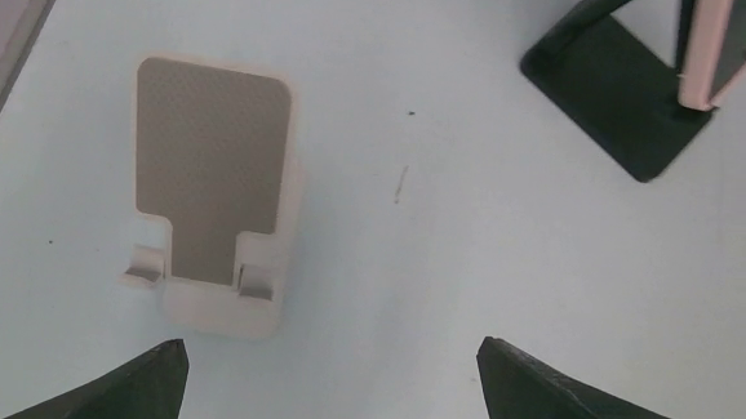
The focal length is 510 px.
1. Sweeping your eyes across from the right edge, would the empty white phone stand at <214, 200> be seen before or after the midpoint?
after
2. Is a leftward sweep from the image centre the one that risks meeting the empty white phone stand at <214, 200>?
yes
